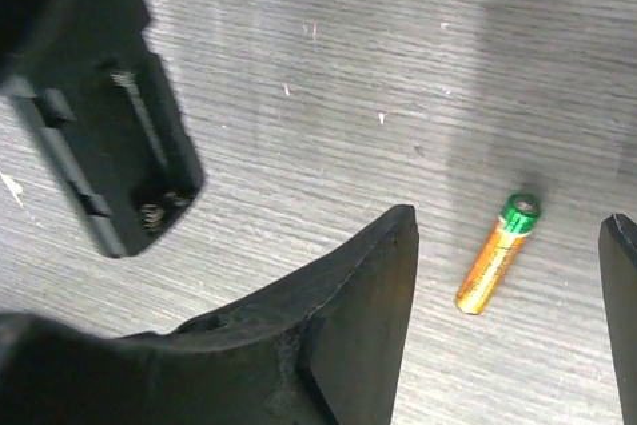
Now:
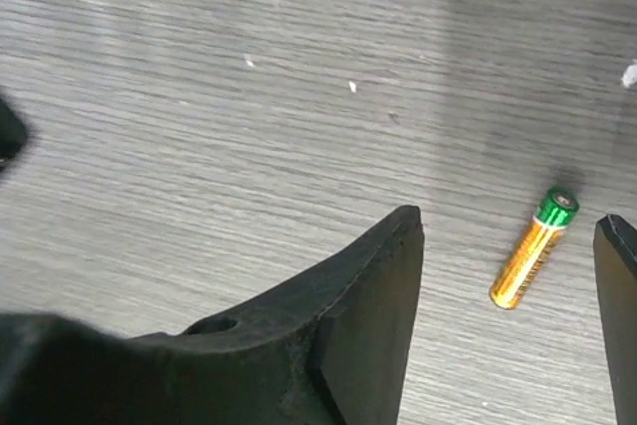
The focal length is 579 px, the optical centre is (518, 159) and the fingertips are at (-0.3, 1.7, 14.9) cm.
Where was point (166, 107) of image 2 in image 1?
[208, 130]
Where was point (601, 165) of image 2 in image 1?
[619, 206]
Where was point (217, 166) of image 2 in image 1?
[251, 188]
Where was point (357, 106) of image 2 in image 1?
[384, 137]
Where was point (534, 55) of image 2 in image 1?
[557, 95]
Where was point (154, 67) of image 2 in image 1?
[200, 92]
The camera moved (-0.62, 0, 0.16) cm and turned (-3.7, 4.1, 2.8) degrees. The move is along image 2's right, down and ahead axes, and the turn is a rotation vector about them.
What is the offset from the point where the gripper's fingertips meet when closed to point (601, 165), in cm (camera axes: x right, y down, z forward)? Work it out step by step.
In image 1: (619, 206)
Lens distortion: small
Corrected for the turn = (619, 206) rotated by (3.7, -4.1, -2.8) degrees = (578, 164)
Disparity in x = 578 - 601 = -23 px
Pixels from centre = 578 - 518 = 60 px
Depth = (focal length * move right - pixels from centre * move ahead) / disparity = (579 * (-0.62) - 60 * 0.16) / (-23) = (-358.98 - 9.6) / (-23) = -368.58 / (-23) = 16.0 cm
Right of the camera = (x - centre x) * depth / focal length = (601 - 518) * 16.0 / 579 = 2.3 cm
Down from the camera = (y - centre y) * depth / focal length = (165 - 159) * 16.0 / 579 = 0.2 cm
From the fingertips = (right, down, depth) - fingertips = (2.3, 0.2, 16.0) - (-0.3, 1.7, 14.9) = (2.6, -1.5, 1.1) cm
Between the fingers? no
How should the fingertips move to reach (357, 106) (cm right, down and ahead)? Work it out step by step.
In image 1: (384, 137)
Lens distortion: small
Corrected for the turn = (384, 137) rotated by (3.7, -4.1, -2.8) degrees = (337, 106)
Disparity in x = 337 - 357 = -20 px
Pixels from centre = 337 - 518 = -181 px
Depth = (focal length * move right - pixels from centre * move ahead) / disparity = (579 * (-0.62) - (-181) * 0.16) / (-20) = (-358.98 - (-28.96)) / (-20) = -330.02 / (-20) = 16.5 cm
Right of the camera = (x - centre x) * depth / focal length = (357 - 518) * 16.5 / 579 = -4.6 cm
Down from the camera = (y - centre y) * depth / focal length = (106 - 159) * 16.5 / 579 = -1.5 cm
From the fingertips = (right, down, depth) - fingertips = (-4.6, -1.5, 16.5) - (-0.3, 1.7, 14.9) = (-4.3, -3.2, 1.6) cm
Between the fingers? no
